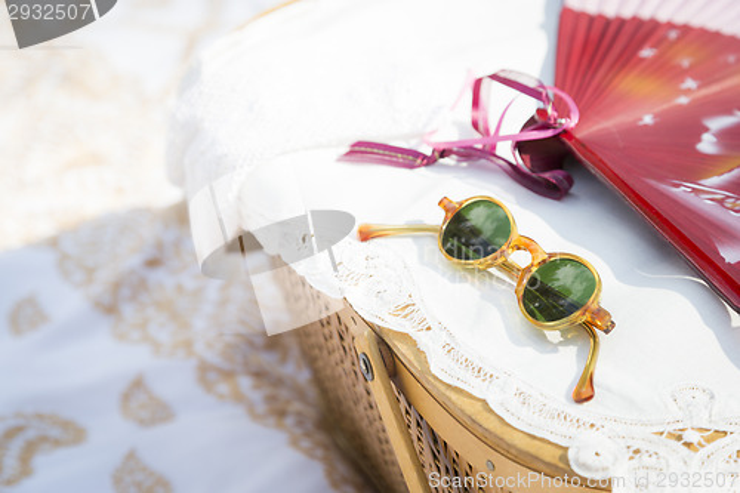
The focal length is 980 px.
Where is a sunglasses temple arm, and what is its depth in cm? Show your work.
Position in the image: (391, 230)
Opposite edges: (357, 231), (438, 227)
Span in the image = sqrt((438 - 357)**2 + (231 - 227)**2) = 81 px
Actual span ~ 5.8 cm
Distance = focal length * actual span / span in the image = 980 * 5.8 / 81 = 70.2 cm
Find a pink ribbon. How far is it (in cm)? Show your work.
Position in the image: (489, 136)
Opposite edges: (341, 157), (574, 125)
Span in the image = sqrt((574 - 341)**2 + (157 - 125)**2) = 235 px
Actual span ~ 17.9 cm
Distance = focal length * actual span / span in the image = 980 * 17.9 / 235 = 74.6 cm
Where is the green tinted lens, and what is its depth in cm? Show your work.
Position in the image: (558, 289)
Opposite edges: (524, 308), (591, 271)
Span in the image = sqrt((591 - 524)**2 + (308 - 271)**2) = 77 px
Actual span ~ 4.9 cm
Distance = focal length * actual span / span in the image = 980 * 4.9 / 77 = 62.4 cm
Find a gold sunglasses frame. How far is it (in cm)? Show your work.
Position in the image: (517, 276)
Opposite edges: (360, 225), (609, 332)
Span in the image = sqrt((609 - 360)**2 + (332 - 225)**2) = 271 px
Actual span ~ 17.7 cm
Distance = focal length * actual span / span in the image = 980 * 17.7 / 271 = 64.0 cm
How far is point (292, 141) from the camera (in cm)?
80.2
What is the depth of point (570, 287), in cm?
62.0
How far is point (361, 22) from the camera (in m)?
0.905
